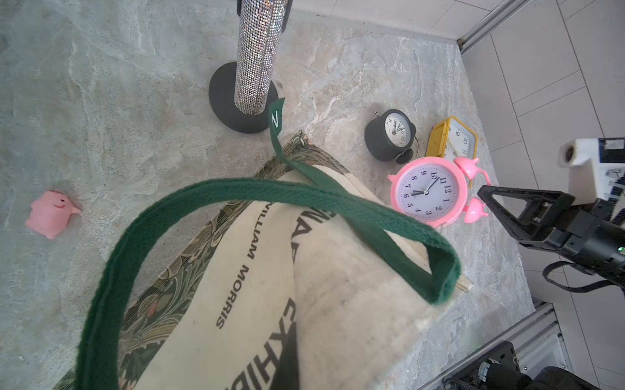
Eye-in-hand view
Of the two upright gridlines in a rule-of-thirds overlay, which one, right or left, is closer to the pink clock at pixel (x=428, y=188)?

right

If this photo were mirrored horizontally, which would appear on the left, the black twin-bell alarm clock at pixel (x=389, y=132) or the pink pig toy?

the black twin-bell alarm clock

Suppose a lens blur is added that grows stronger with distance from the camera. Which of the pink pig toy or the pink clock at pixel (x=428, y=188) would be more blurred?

the pink clock

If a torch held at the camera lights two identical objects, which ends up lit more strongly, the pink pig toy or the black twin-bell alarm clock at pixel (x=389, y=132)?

the pink pig toy

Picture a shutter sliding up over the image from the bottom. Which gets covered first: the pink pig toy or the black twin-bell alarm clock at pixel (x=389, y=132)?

the pink pig toy

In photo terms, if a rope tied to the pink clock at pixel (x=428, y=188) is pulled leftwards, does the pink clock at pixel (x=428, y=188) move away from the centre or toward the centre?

toward the centre

